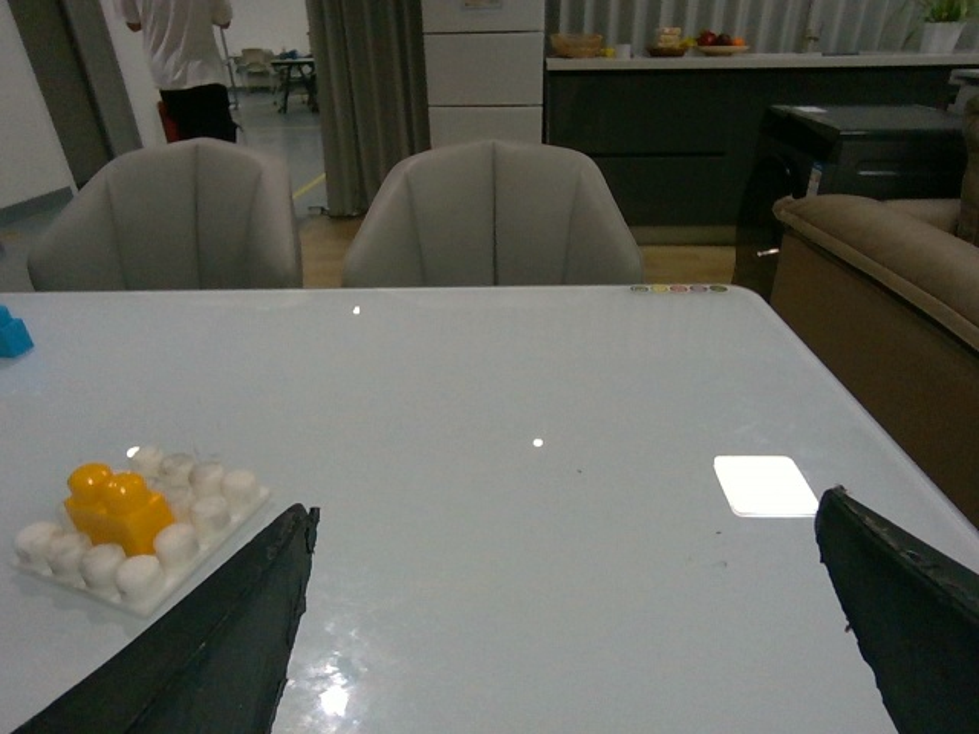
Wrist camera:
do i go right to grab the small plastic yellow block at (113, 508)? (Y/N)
N
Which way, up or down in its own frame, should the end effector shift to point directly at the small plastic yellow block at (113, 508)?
down
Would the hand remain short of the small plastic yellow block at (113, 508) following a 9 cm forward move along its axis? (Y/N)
Y
